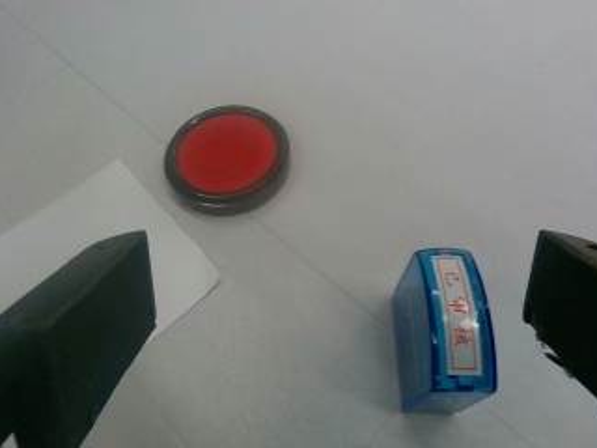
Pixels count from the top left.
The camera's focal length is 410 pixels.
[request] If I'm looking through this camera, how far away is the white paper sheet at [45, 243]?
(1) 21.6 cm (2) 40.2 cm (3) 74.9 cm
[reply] 1
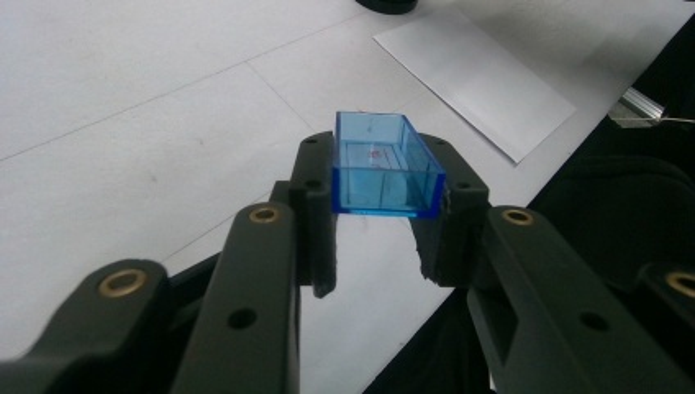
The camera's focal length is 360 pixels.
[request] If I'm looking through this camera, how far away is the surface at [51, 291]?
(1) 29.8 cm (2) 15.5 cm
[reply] 2
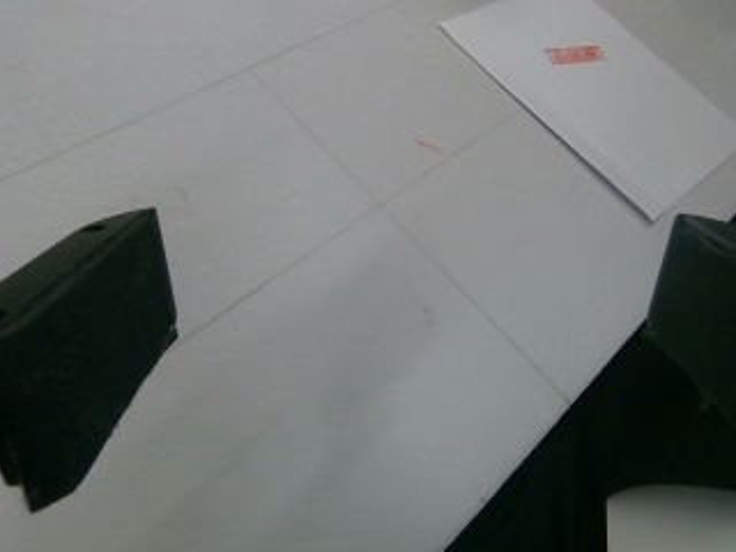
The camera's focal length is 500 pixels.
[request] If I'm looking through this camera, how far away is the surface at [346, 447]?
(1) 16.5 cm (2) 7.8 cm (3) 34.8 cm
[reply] 1
